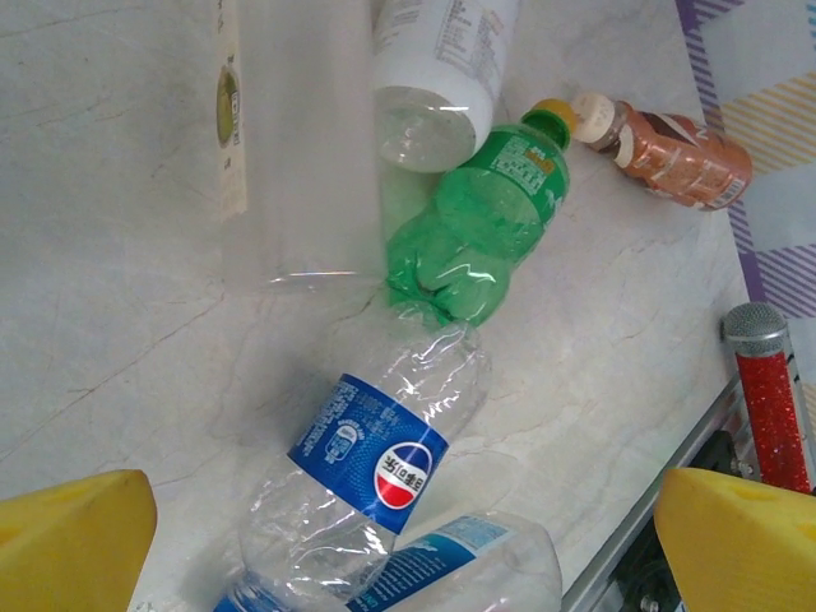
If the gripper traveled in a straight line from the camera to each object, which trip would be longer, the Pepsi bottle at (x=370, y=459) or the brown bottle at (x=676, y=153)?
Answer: the brown bottle
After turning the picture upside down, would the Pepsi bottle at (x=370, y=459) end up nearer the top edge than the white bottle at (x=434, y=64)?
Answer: yes
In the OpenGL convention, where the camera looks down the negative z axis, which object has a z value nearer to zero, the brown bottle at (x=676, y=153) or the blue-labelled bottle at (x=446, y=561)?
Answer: the blue-labelled bottle
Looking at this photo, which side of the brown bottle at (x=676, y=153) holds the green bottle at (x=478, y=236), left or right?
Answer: left
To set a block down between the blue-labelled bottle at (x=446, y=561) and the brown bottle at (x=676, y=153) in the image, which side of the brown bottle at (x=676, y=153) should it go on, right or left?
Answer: left
